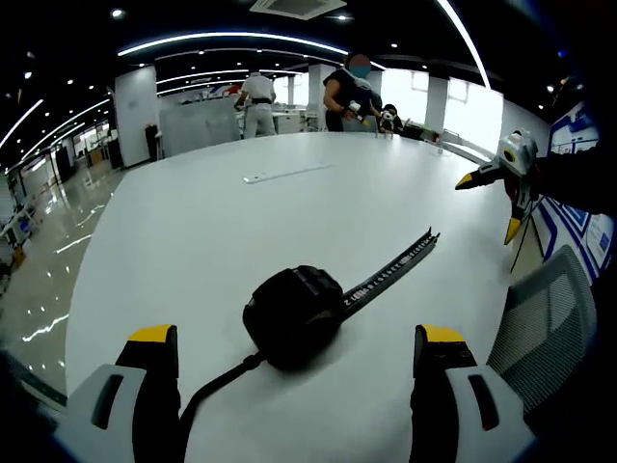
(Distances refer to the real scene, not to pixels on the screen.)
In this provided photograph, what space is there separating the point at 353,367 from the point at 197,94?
274.11 inches

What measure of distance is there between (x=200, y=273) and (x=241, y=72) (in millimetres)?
7080

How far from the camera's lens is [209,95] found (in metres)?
4.728

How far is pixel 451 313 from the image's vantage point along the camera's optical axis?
0.683ft

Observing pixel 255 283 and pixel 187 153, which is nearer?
pixel 255 283

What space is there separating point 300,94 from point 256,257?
7.022 metres

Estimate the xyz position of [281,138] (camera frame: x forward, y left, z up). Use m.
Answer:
(1.040, 0.121, 0.540)

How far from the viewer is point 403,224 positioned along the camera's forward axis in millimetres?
378

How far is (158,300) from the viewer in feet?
0.702

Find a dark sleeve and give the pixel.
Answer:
(578, 184)

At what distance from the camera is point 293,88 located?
550.9cm

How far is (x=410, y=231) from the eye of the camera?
0.358 metres

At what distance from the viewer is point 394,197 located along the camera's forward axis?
1.562ft

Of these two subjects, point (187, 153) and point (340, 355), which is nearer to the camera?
point (340, 355)

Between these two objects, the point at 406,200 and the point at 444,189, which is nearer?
the point at 406,200

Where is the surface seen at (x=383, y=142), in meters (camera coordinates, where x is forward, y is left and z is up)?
(1.185, -0.530, 0.621)

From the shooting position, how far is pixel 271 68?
491.6 centimetres

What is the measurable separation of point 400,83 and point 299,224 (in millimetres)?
6080
